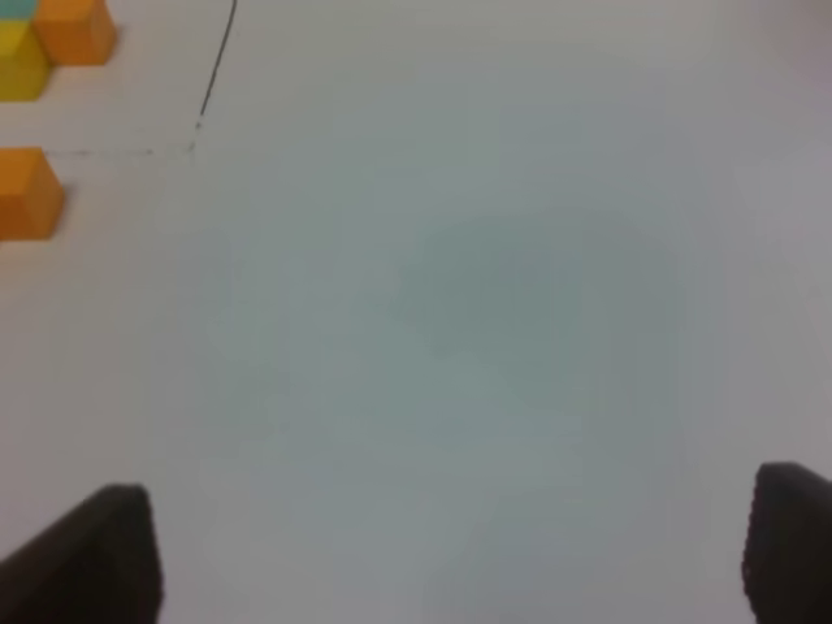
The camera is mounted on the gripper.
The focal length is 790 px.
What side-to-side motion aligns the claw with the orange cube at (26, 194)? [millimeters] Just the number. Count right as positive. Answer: -181
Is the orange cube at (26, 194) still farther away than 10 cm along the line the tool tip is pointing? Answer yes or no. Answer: yes
